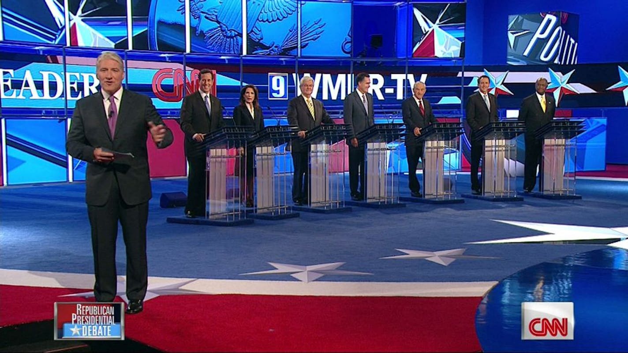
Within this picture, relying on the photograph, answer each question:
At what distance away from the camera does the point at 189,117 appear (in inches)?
309

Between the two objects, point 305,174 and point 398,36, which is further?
point 398,36

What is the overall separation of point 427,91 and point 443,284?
32.6 ft

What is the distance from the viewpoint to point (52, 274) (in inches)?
206

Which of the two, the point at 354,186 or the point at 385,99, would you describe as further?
the point at 385,99

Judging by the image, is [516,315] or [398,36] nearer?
[516,315]

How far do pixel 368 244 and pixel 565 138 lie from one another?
467 cm

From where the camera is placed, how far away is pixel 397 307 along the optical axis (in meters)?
4.34

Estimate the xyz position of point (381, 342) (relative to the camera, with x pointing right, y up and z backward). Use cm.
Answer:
(32, -79, -364)

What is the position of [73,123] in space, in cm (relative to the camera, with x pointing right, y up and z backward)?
(-130, 29, -415)

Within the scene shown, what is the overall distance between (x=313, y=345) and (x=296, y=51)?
1168 centimetres

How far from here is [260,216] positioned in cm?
817

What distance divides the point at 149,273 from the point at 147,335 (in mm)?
1557

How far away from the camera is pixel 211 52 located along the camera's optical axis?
45.3 feet

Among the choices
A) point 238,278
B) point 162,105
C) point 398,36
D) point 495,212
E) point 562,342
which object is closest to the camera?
point 562,342

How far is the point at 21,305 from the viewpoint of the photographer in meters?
4.36

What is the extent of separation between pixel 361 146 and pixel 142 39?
544cm

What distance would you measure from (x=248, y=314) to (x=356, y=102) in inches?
223

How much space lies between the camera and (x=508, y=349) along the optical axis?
349 centimetres

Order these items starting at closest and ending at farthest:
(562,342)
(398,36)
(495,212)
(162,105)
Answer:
(562,342) < (495,212) < (162,105) < (398,36)

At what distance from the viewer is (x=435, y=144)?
9.51 meters

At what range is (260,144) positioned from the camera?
8102mm

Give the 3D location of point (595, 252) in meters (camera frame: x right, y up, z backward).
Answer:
(2.24, -0.61, -6.13)
